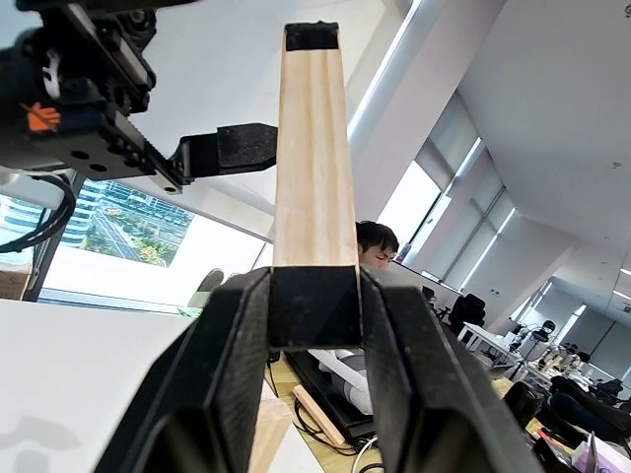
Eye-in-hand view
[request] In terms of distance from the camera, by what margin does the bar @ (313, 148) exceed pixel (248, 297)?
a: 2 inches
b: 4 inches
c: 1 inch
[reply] a: 2 inches
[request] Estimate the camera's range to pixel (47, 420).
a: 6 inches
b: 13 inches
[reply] b: 13 inches
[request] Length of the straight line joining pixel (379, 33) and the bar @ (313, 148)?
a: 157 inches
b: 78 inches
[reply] b: 78 inches
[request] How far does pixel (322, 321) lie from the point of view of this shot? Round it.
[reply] 4 inches
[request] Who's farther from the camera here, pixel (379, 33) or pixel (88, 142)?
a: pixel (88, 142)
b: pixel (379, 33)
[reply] b: pixel (379, 33)
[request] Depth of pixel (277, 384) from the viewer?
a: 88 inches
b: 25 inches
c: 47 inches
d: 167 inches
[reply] b: 25 inches
